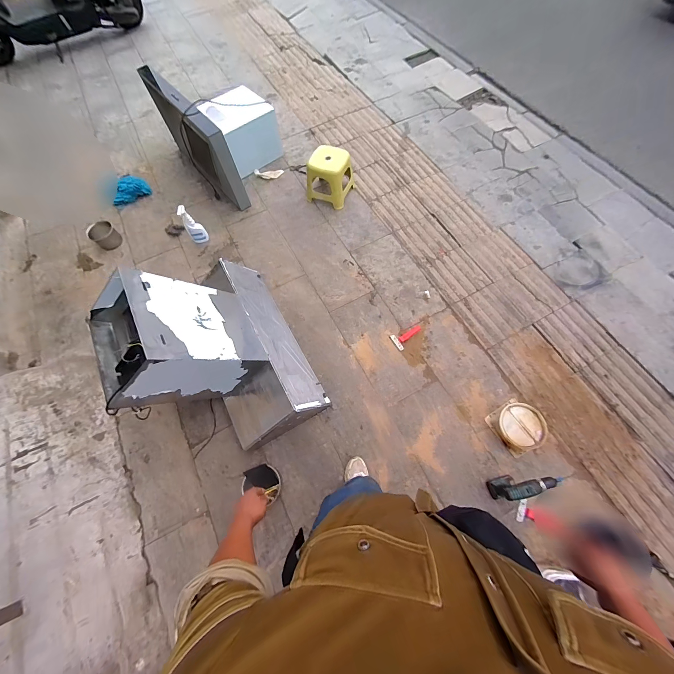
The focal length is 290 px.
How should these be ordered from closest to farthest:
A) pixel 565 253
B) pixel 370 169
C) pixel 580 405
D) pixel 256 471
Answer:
pixel 256 471 < pixel 580 405 < pixel 565 253 < pixel 370 169

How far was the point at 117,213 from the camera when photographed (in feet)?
6.336

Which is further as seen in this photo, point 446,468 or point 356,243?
point 356,243

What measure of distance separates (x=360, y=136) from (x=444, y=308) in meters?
1.581

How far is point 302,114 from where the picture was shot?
235.0 cm

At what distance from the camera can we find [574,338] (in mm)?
1528

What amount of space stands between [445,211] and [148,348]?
72.10 inches

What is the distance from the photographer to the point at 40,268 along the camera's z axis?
174.7cm

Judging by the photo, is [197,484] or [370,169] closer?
[197,484]

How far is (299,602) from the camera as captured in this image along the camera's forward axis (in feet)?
0.671

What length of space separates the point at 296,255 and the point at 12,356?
155.8 centimetres

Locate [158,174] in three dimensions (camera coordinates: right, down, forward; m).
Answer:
(-1.289, -1.174, 2.070)

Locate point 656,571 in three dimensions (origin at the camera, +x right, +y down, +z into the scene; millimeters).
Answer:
(1246, 917, 1120)

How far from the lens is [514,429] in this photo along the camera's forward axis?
1276 millimetres

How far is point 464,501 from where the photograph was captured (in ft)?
3.905

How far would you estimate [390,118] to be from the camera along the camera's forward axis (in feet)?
7.659

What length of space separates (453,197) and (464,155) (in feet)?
1.565

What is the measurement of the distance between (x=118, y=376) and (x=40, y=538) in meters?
0.732

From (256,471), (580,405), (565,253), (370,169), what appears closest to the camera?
(256,471)

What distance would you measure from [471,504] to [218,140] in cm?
215.9

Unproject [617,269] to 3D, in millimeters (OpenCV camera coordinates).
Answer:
(1709, -409, 1748)

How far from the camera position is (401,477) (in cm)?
123.1

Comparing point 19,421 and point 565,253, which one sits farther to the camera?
point 565,253
